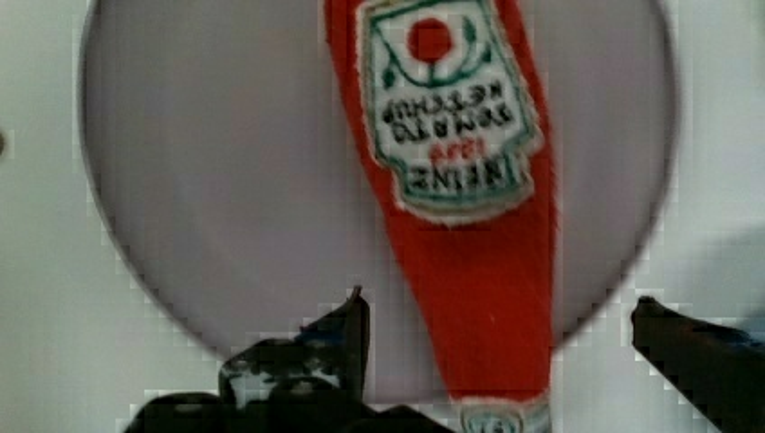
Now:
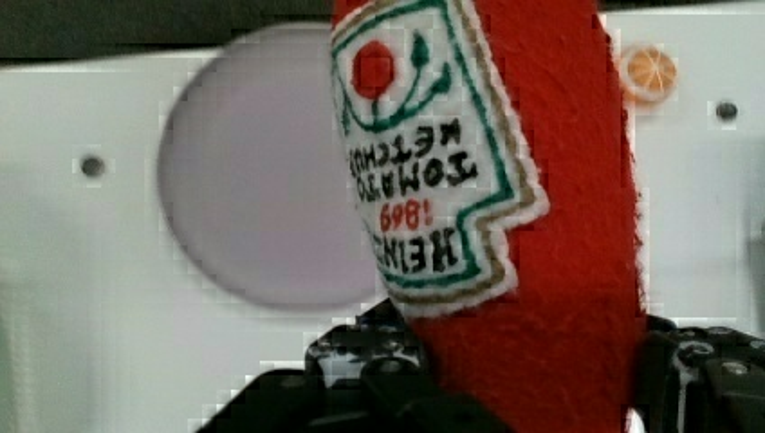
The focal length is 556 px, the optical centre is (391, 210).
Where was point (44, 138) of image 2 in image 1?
out of view
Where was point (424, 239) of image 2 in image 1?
moved
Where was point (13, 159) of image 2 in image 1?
out of view
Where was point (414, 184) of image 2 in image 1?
moved
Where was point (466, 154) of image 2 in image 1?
moved
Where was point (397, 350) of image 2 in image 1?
on the gripper
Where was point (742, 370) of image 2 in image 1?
on the gripper
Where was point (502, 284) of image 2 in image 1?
moved
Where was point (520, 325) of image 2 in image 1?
moved
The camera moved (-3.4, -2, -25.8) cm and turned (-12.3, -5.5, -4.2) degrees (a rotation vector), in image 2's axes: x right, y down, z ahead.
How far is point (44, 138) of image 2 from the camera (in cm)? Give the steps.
Same point in image 1: out of view, so can't triangulate
Depth ~ 46.9 cm
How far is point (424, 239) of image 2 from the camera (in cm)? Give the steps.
Same point in image 1: it moved, so can't triangulate
Depth ~ 12.4 cm
